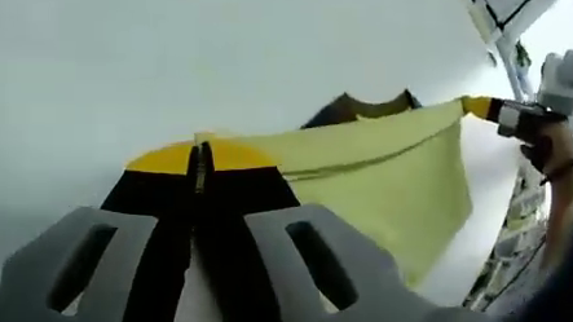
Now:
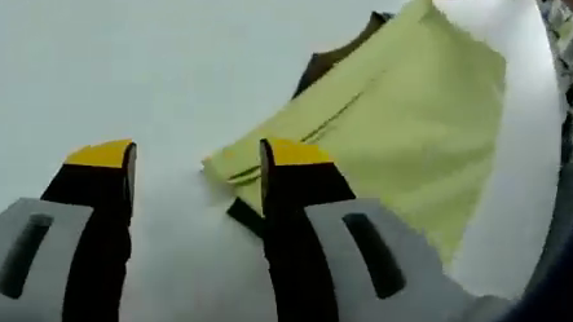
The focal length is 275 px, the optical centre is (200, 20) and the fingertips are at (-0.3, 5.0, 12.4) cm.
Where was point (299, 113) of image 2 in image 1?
[304, 145]
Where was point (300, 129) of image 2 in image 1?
[300, 162]
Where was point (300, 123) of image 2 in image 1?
[301, 155]
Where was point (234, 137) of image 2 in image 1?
[237, 132]
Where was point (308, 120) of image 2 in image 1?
[309, 157]
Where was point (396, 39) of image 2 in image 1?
[412, 131]
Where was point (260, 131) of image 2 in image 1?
[263, 139]
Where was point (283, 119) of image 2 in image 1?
[289, 142]
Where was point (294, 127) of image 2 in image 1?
[296, 156]
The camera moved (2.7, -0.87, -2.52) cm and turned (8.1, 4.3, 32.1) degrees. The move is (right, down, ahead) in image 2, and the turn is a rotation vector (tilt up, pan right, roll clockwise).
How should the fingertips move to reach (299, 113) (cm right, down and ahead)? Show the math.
Same point in image 1: (304, 145)
Lens distortion: too large to triangulate
Depth: about 17.3 cm
Right of the camera: about 6.8 cm
Down from the camera: about 6.4 cm
Offset = (right, down, depth) - fingertips = (6.8, 6.4, 17.3) - (-0.3, 5.0, 12.4) = (7.1, 1.4, 4.9) cm
Is that point where the fingertips would close? no
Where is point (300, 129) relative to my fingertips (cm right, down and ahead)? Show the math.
Same point in image 1: (300, 162)
Lens distortion: too large to triangulate
Depth: about 16.2 cm
Right of the camera: about 6.6 cm
Down from the camera: about 7.2 cm
Offset = (right, down, depth) - fingertips = (6.6, 7.2, 16.2) - (-0.3, 5.0, 12.4) = (6.9, 2.2, 3.8) cm
Is that point where the fingertips would close? no
